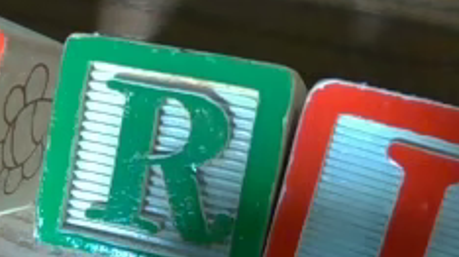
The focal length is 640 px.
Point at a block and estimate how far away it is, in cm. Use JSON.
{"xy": [173, 116], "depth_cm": 8.0}
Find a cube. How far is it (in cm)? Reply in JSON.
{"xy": [420, 210], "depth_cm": 7.3}
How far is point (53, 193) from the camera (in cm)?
8.4
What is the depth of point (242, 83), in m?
0.077
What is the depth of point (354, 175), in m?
0.074
